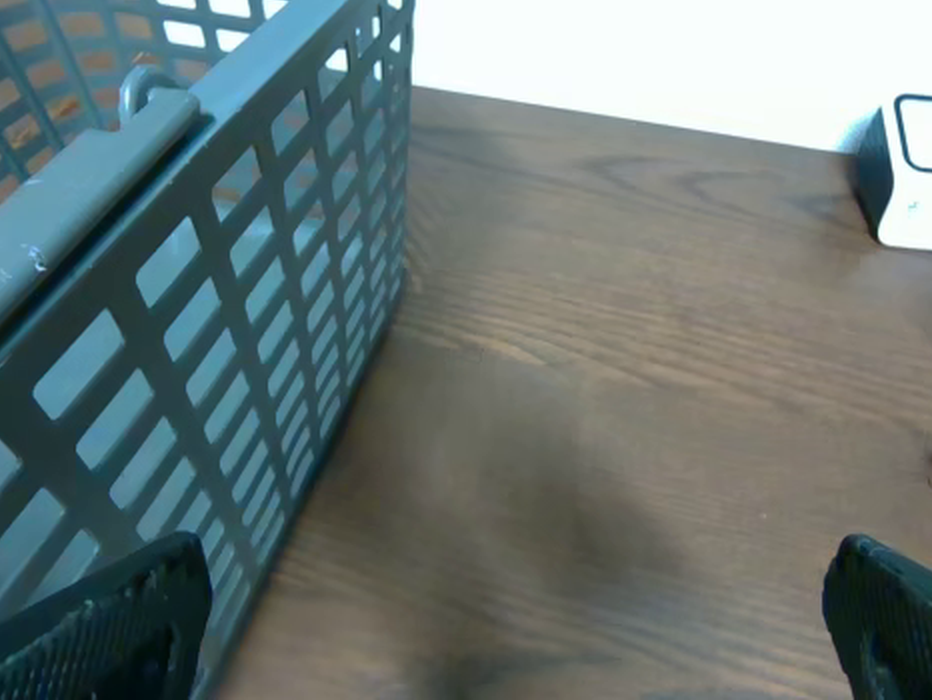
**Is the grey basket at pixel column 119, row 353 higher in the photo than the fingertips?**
Yes.

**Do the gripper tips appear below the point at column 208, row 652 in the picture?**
No.

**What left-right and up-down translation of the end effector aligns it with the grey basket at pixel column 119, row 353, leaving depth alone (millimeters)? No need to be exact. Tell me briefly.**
94mm left and 1mm up in the gripper frame.

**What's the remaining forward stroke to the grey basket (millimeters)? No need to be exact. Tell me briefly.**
Close to 67mm.

